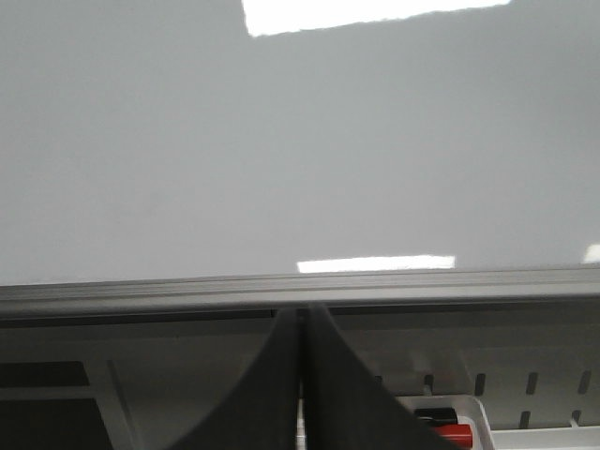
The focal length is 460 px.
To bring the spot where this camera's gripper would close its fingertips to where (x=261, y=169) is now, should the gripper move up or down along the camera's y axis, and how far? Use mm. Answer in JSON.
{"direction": "up", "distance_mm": 62}

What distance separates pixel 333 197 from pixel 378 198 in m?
0.028

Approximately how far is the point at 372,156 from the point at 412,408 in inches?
8.52

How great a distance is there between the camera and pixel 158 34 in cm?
31.3

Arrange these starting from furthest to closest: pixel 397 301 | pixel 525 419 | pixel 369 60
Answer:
pixel 525 419 > pixel 369 60 > pixel 397 301

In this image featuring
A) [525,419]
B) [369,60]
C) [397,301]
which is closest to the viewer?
[397,301]

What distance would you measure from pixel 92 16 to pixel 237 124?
0.128 meters

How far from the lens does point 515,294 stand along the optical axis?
0.895ft

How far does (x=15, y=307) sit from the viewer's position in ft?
0.966

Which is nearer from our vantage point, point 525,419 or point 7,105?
point 7,105

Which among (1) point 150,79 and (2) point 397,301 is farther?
(1) point 150,79

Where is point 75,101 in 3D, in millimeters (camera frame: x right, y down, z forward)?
(-155, -77, 314)

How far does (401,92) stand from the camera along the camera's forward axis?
0.295 m

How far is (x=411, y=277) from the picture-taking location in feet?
0.922

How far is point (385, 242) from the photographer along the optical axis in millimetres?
286

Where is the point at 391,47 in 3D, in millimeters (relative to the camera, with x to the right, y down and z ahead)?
(56, -108, 297)

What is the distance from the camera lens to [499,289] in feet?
0.901

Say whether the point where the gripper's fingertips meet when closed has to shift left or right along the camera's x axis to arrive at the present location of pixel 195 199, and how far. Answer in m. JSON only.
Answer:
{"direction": "left", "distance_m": 0.071}

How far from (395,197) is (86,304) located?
0.205m

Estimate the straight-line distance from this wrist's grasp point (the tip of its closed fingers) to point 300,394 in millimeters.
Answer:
30

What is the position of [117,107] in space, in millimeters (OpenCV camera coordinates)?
(-125, -72, 311)

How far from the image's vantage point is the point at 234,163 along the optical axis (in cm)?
29.9

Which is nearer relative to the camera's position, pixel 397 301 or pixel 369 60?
pixel 397 301

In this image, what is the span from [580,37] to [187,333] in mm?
322

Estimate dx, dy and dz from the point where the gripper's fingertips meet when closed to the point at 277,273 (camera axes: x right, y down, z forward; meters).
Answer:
(-0.017, 0.005, 0.171)

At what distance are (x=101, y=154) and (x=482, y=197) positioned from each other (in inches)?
9.75

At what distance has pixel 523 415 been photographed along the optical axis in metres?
0.380
